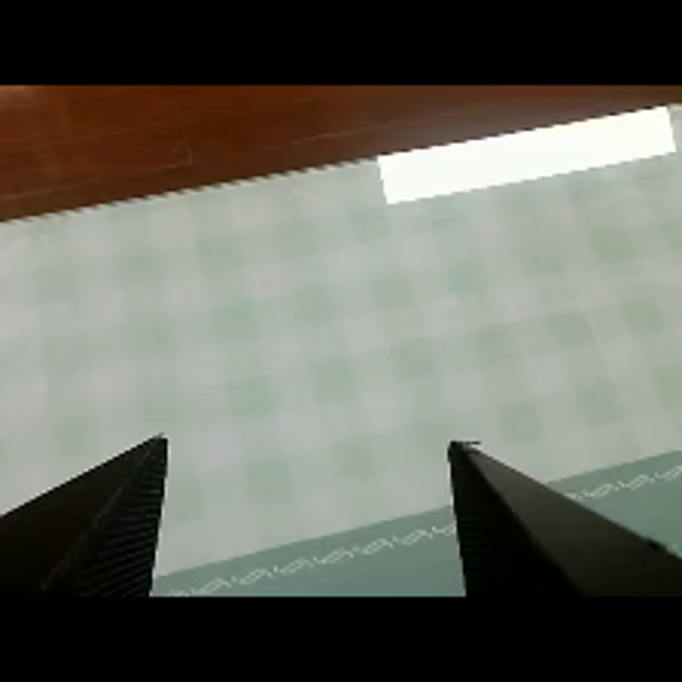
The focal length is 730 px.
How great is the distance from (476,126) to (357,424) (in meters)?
0.36

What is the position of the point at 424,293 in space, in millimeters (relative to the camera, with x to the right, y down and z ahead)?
(103, -57, 705)

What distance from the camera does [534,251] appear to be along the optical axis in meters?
0.73

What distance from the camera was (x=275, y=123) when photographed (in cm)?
77.6

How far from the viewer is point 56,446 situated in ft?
2.07

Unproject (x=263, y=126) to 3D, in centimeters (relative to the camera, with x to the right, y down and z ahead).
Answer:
(-5.8, -24.0, 77.4)

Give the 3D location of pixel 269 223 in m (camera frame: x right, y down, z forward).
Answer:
(-0.048, -0.128, 0.726)

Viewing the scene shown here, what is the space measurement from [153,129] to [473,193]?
339mm

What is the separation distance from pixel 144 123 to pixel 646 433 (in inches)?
23.03

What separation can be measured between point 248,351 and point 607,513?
347 millimetres

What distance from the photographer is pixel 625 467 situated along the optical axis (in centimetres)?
65.3

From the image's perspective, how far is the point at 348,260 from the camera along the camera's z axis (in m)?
0.71

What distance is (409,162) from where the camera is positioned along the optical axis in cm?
76.2

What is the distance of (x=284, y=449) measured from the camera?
2.104ft

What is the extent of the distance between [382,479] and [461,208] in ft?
0.96

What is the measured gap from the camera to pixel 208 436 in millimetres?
642

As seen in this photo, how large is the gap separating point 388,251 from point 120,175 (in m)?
0.28

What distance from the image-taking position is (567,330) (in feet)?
2.30
